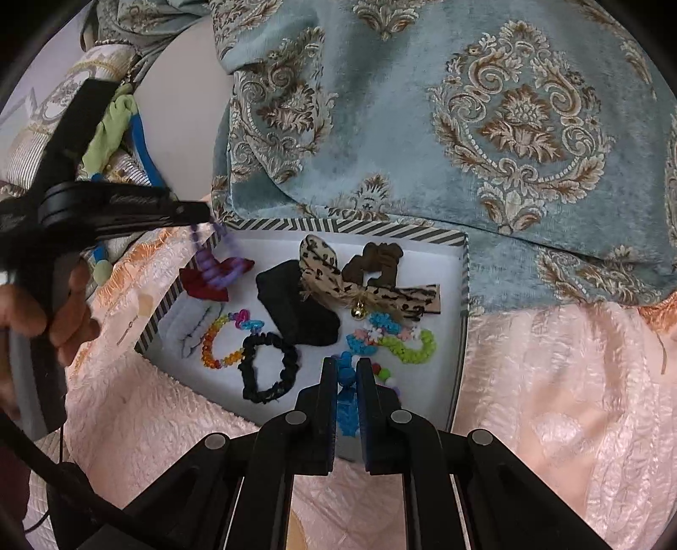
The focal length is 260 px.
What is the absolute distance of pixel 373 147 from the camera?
0.280 metres

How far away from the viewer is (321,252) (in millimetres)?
236

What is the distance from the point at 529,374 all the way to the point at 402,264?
0.173 metres

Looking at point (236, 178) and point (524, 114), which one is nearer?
point (524, 114)

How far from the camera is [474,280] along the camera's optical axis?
241 mm

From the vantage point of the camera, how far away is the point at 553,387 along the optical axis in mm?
158

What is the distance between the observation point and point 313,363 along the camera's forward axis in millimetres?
225

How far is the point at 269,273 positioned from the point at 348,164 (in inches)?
7.14

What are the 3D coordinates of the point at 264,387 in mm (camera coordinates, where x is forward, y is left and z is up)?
(218, 69, -78)

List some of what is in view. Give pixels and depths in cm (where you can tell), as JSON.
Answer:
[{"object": "blue bead bracelet", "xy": [347, 402]}, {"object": "striped tray", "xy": [398, 232], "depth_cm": 27.4}]

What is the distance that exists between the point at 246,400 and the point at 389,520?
0.515 ft

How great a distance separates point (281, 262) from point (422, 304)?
18.2 cm

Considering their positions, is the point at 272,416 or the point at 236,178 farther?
the point at 236,178

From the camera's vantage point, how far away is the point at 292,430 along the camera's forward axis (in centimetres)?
6.9

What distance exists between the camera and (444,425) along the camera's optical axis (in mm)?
155

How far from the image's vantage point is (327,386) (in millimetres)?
96

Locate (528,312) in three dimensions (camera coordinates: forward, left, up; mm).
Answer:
(210, -185, -12)

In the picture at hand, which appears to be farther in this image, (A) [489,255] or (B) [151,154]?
(B) [151,154]
